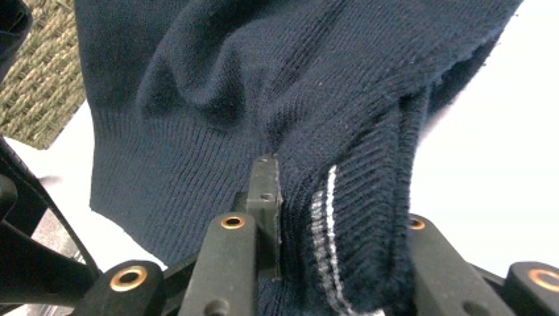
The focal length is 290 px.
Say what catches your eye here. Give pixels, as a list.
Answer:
- sweater [342, 217]

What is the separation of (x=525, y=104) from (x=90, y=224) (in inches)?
11.16

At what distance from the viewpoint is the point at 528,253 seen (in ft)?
0.292

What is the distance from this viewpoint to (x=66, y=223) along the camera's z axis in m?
0.244

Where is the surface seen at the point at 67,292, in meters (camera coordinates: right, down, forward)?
(-0.314, 0.202, 0.423)

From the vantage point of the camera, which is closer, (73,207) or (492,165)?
(492,165)

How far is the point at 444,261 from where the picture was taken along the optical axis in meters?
0.062

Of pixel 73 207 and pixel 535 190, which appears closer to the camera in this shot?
pixel 535 190

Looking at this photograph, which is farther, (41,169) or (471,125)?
(41,169)

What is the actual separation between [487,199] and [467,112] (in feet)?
0.121

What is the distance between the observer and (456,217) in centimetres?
11.2

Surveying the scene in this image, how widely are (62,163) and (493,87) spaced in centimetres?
35.9

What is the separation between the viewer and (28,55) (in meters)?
0.286

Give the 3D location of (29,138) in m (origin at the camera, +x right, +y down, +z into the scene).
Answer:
(-0.269, -0.020, 0.307)

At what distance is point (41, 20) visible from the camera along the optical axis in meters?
0.285

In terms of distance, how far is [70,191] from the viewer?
26.1 centimetres

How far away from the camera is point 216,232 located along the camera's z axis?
7.2 cm

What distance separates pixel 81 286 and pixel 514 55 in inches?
22.35
